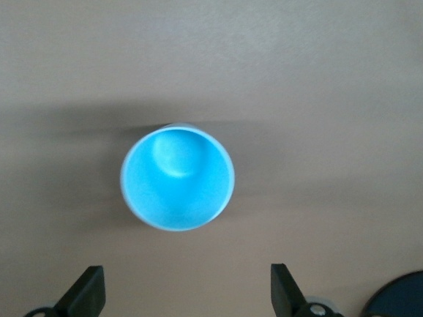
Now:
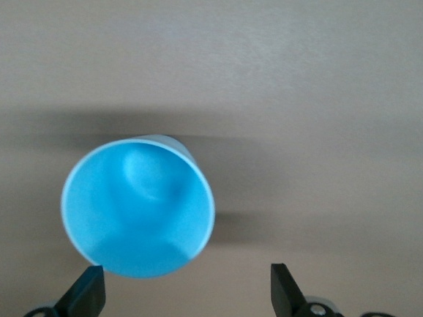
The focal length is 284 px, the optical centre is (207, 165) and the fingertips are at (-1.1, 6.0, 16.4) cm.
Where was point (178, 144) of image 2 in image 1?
[197, 128]
